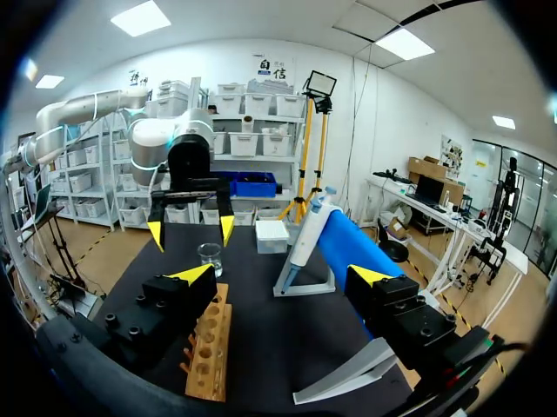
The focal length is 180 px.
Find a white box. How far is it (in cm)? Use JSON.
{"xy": [271, 232], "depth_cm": 61.6}
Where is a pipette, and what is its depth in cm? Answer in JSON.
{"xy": [304, 238], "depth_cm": 29.1}
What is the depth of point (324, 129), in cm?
190.1
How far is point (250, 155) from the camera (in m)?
1.75
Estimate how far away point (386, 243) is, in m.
1.43
